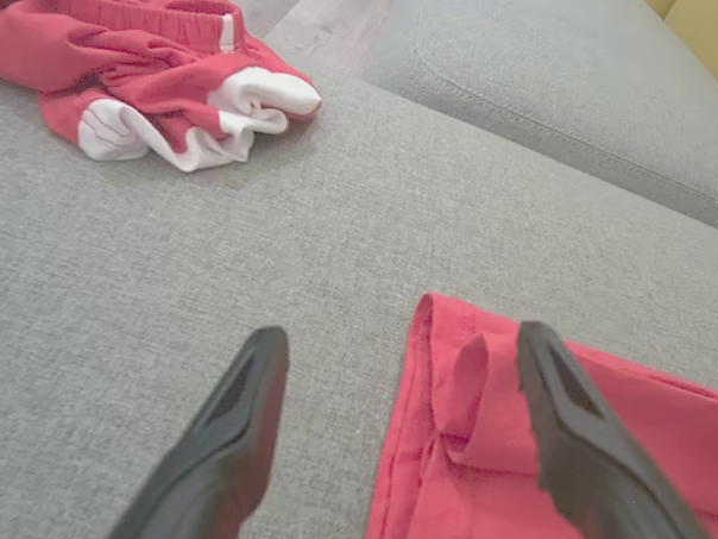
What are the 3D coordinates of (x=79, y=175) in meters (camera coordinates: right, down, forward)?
(-0.108, -0.036, 0.233)

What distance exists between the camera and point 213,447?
3.10 inches

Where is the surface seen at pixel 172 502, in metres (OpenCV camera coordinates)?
(-0.022, 0.028, 0.070)

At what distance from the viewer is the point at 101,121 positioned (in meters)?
0.234

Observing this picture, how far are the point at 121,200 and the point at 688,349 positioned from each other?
256 millimetres

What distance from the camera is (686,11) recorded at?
4.299ft

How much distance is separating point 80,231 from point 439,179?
0.178 metres

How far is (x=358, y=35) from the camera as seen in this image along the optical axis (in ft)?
5.057

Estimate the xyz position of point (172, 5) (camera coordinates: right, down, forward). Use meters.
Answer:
(-0.099, -0.140, 0.318)

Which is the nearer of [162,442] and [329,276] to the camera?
[162,442]

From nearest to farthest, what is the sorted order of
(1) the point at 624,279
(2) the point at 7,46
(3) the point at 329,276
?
(3) the point at 329,276
(2) the point at 7,46
(1) the point at 624,279

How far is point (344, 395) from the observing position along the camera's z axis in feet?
0.618

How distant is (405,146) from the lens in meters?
0.332

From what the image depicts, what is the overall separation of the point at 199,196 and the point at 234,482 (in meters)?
0.180

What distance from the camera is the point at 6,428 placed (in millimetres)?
154

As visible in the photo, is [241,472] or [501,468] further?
[501,468]

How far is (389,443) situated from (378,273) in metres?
0.078

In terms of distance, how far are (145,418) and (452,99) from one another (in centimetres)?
47.6

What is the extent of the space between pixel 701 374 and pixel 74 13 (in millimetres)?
321

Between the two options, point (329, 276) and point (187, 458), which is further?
point (329, 276)

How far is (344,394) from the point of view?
0.618ft

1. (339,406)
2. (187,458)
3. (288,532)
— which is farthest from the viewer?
(339,406)

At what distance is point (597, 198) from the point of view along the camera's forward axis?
375 mm
